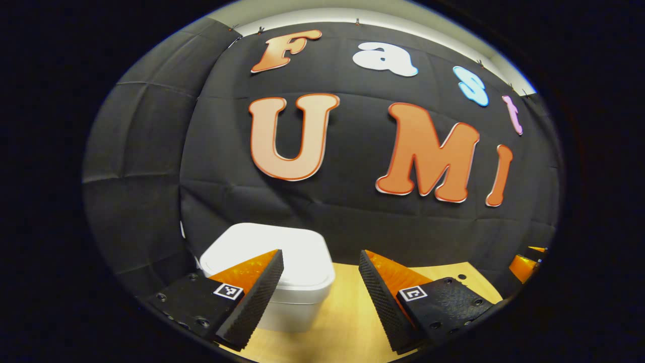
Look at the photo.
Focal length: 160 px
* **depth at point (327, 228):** 56 cm
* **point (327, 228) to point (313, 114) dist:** 44 cm
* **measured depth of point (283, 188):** 56 cm
